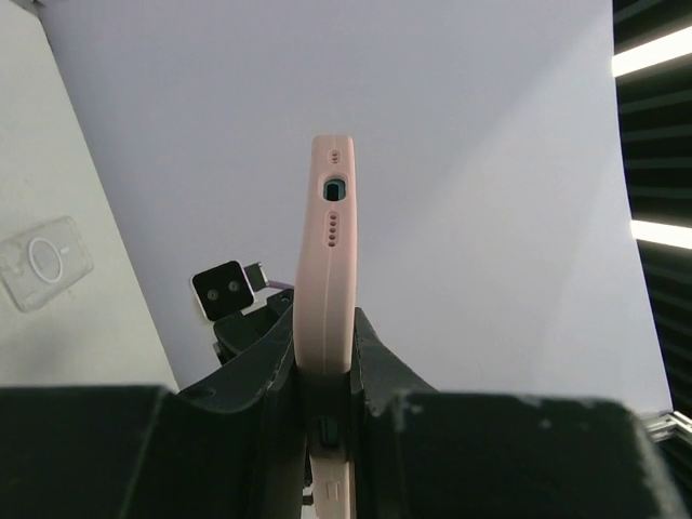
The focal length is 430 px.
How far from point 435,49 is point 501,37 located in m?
0.12

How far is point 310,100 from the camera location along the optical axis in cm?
71.9

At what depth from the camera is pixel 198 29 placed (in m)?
0.68

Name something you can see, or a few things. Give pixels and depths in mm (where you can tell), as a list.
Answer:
- pink case (328,260): 85 mm
- clear case (42,260)

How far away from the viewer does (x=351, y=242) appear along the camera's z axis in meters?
0.09

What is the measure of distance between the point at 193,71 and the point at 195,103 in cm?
4.9

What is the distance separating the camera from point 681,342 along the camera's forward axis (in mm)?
2387

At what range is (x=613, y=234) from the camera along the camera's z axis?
834mm

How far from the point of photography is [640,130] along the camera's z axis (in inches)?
86.10

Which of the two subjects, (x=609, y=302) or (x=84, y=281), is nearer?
(x=84, y=281)

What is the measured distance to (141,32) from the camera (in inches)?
26.48

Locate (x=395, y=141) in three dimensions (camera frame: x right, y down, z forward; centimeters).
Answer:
(9.1, -21.8, 75.3)

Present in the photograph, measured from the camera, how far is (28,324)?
0.43 m

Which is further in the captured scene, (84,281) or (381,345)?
(84,281)

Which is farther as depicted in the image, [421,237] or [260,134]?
[421,237]

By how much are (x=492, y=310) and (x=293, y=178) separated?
0.46 metres

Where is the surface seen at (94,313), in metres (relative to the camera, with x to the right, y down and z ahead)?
(-0.323, 0.063, 0.546)

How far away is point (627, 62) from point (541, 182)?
6.177 ft
